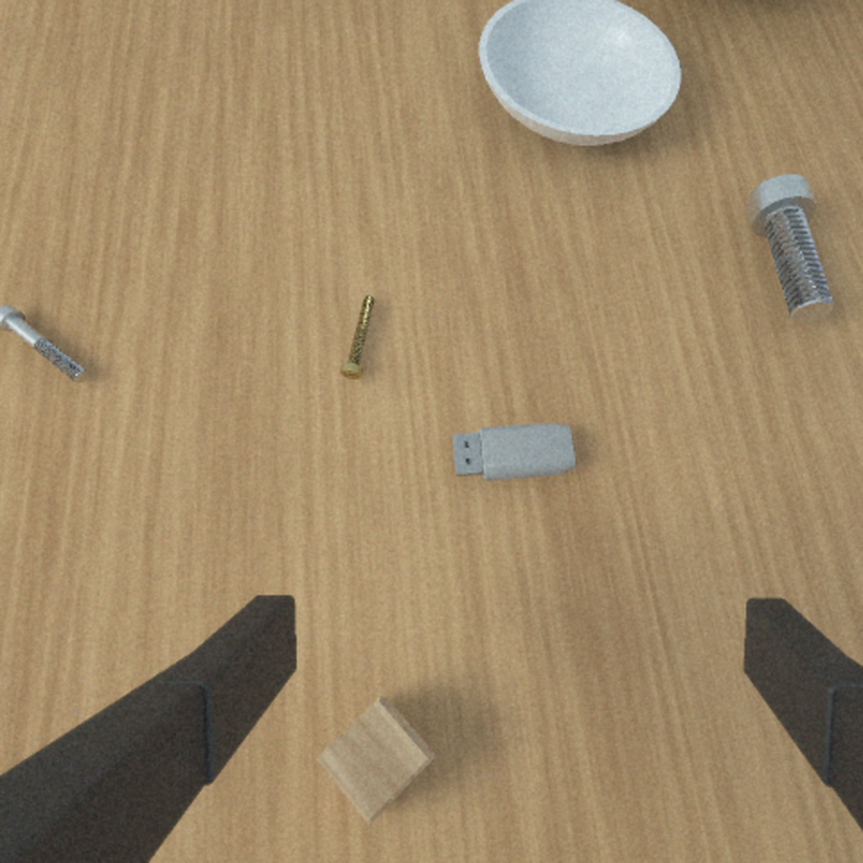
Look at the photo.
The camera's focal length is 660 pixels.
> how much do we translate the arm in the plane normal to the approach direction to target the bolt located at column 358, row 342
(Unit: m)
You'd go 0.057 metres left and 0.062 metres up.
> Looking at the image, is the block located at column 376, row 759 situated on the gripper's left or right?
Left for the block located at column 376, row 759.
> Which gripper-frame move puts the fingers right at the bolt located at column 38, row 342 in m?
The move is 0.157 metres left, 0.062 metres up and 0.087 metres forward.
